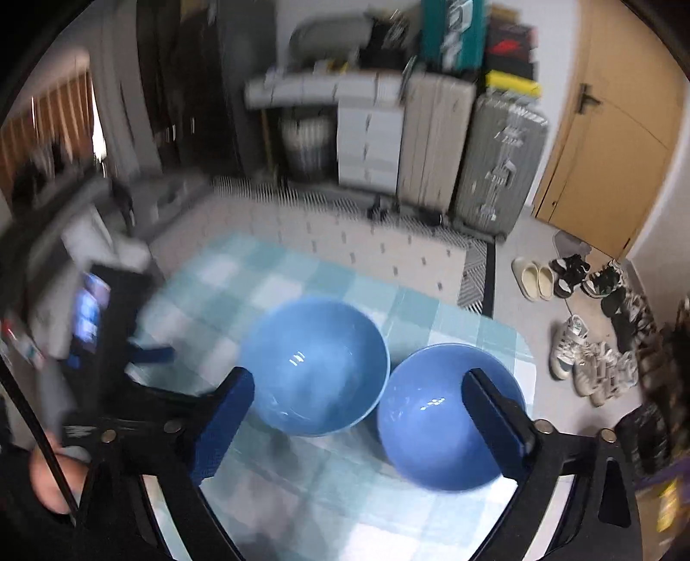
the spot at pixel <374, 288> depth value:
46.3 centimeters.
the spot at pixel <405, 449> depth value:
28.5 centimeters.
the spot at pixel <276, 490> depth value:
25.8 centimeters.
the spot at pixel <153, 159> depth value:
182.1 centimeters.
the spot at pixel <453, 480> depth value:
22.5 centimeters.
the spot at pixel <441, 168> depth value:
110.9 centimeters.
